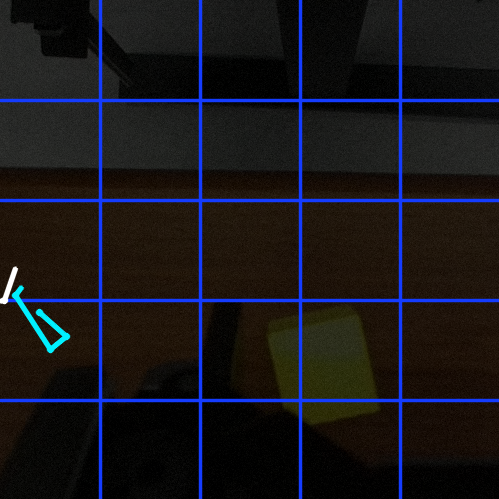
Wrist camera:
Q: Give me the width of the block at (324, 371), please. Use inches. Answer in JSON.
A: {"result_in": 1.3}
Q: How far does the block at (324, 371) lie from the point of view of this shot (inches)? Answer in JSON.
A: {"result_in": 8.1}
